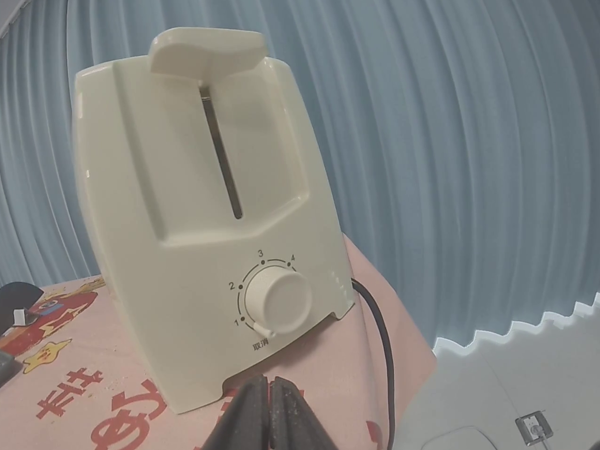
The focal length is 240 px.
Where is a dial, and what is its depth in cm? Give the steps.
Position in the image: (277, 303)
Edge pixels: (267, 265), (289, 333)
Apparent size = sqrt((289 - 267)^2 + (333 - 265)^2) = 71 px
True size: about 3.2 cm
Depth = focal length * true size / apparent size = 240 * 3.2 / 71 = 10.8 cm
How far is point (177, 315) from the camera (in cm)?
9.4
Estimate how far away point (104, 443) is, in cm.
8.8
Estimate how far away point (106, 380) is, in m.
0.139
